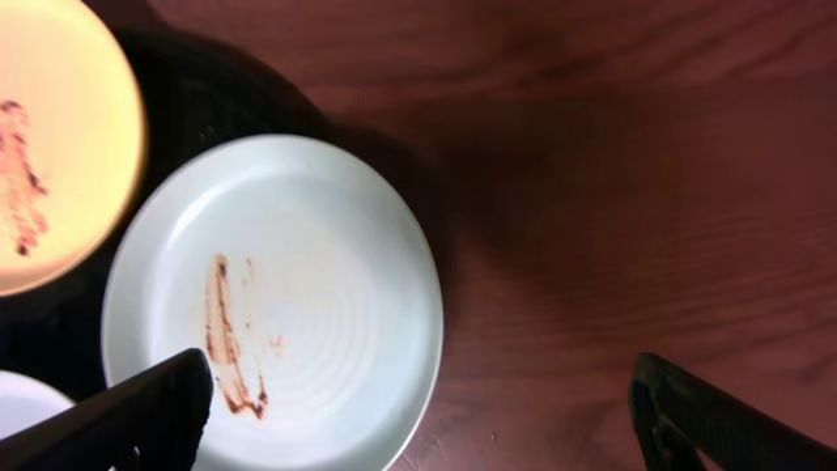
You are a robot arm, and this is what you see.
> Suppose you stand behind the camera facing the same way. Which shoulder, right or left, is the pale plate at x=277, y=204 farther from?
Right.
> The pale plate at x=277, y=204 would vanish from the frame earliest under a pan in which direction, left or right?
Right.
